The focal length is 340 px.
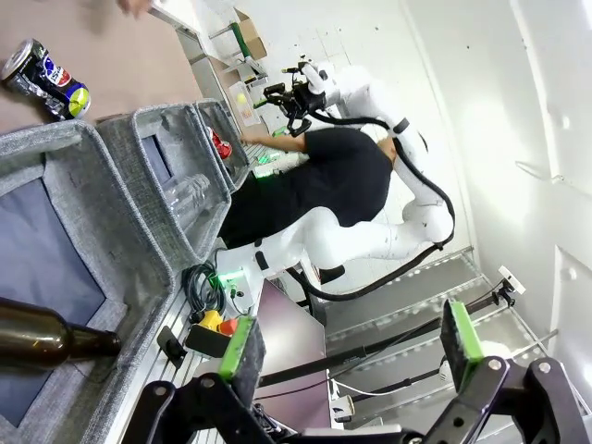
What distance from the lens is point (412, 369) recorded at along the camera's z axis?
2.936 m

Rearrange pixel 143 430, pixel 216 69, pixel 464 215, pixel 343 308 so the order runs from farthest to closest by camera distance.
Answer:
pixel 343 308 → pixel 464 215 → pixel 216 69 → pixel 143 430

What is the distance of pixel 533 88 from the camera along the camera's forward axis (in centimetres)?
162.1

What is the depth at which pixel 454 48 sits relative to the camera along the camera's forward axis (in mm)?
2339

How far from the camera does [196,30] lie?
1.419 m

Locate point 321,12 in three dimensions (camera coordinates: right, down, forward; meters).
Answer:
(0.246, -2.122, 2.836)

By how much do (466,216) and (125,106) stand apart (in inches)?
146.98

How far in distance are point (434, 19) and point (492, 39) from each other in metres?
0.823

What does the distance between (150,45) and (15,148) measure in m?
0.679

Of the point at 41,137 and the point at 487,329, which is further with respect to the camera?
the point at 487,329

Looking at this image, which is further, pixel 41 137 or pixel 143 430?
pixel 41 137

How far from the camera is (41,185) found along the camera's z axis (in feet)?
0.956

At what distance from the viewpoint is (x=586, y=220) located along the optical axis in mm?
1544

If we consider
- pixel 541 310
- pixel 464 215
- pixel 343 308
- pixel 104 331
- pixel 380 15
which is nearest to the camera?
pixel 104 331

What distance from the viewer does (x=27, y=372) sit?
0.203 meters

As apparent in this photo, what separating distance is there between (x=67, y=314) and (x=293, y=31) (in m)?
3.331

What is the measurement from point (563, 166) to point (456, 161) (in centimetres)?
165.1

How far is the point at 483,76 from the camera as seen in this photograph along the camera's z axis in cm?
213.9

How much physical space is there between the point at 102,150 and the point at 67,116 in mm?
93

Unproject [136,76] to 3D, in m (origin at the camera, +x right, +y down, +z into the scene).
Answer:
(-0.344, -0.324, 0.612)

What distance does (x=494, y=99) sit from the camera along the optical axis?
83.90 inches

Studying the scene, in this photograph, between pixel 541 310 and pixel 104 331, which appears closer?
pixel 104 331

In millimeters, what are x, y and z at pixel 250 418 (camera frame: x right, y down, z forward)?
(-14, 56, 87)
